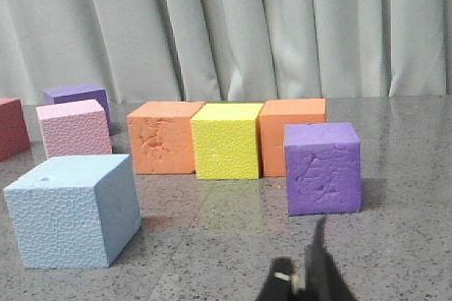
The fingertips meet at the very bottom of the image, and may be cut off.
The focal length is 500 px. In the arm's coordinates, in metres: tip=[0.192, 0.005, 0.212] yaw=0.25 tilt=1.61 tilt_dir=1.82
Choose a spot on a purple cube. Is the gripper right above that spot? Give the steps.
Purple cube: at (323, 168)
Where the gripper would land: below the image
Error right in the image ≈ 0.011 m
Error up in the image ≈ 0.259 m
Image right, in the arm's axes = (cos(yaw), sin(yaw)) = (cos(0.25), sin(0.25)) = (0.969, 0.247)
Image up, in the arm's axes = (-sin(yaw), cos(yaw)) = (-0.247, 0.969)
Move = error right × image right + error up × image up = 0.011 × (0.969, 0.247) + 0.259 × (-0.247, 0.969) = (-0.053, 0.254) m
New position = tip + move = (0.192, 0.005) + (-0.053, 0.254) = (0.139, 0.259) m
Length of the move = √((-0.053)² + 0.254²) = 0.259 m
Lined up (within 0.02 m)? 0.259 ≥ 0.02, so no
